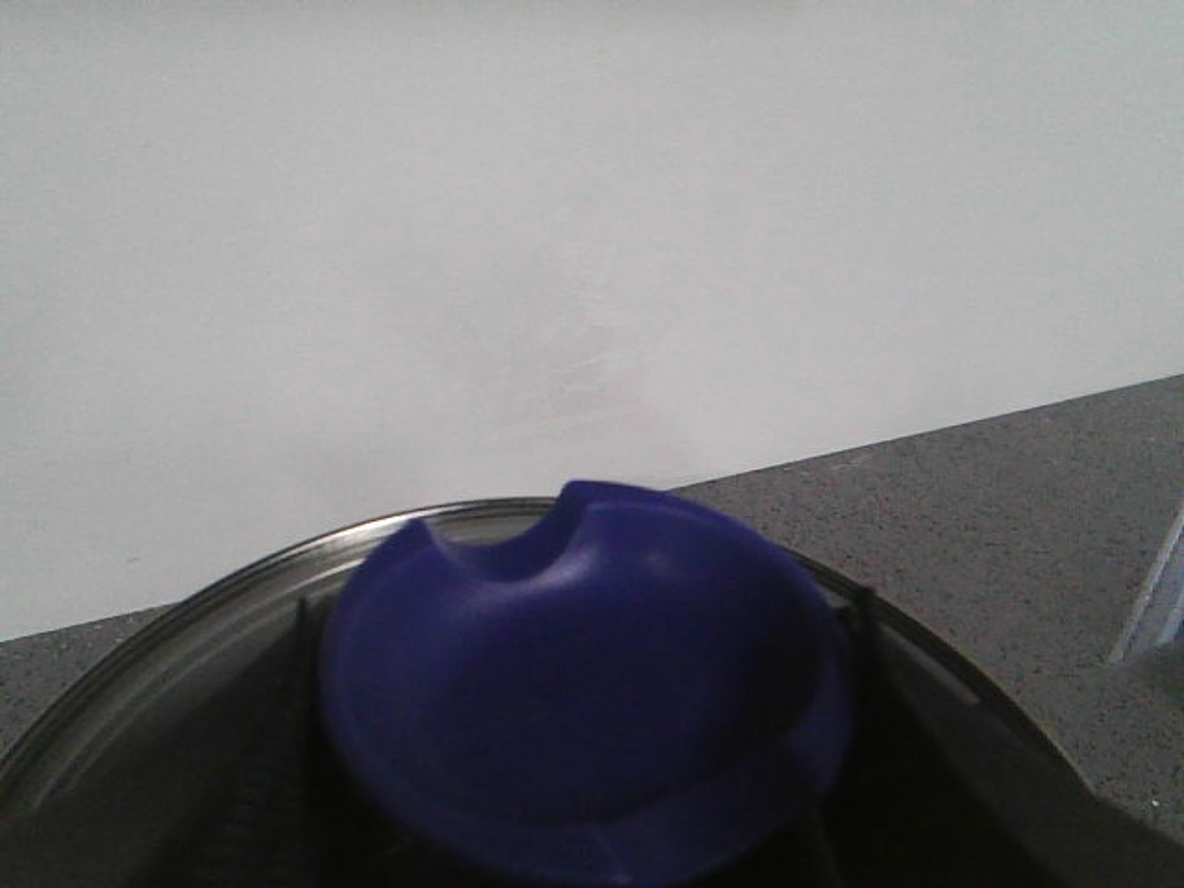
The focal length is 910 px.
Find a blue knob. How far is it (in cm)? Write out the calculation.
Position in the image: (602, 698)
Edge pixels: (320, 683), (848, 683)
Span in pixels = 848 − 320 = 528 px
Real span ≈ 5.8 cm
Distance from the camera = focal length × real span / span in pixels = 910 × 5.8 / 528 = 10.0 cm
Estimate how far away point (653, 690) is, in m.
0.111
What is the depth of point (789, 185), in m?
0.397
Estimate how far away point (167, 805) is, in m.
0.070
